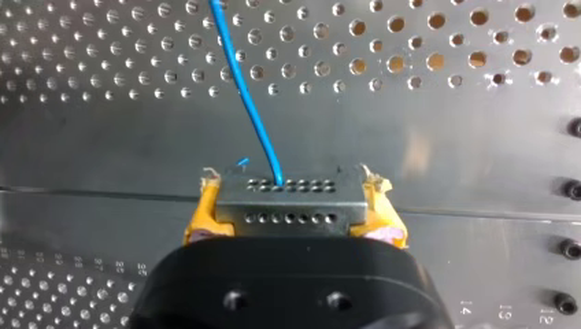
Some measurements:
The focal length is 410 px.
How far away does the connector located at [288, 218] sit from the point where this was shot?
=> 11.8 cm
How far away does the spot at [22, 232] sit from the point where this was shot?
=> 33.7 cm
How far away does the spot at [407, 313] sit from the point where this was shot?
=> 7.2 cm
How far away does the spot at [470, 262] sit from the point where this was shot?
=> 22.6 cm
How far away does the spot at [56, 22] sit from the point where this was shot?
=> 28.3 cm
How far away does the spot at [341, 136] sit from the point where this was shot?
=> 23.5 cm
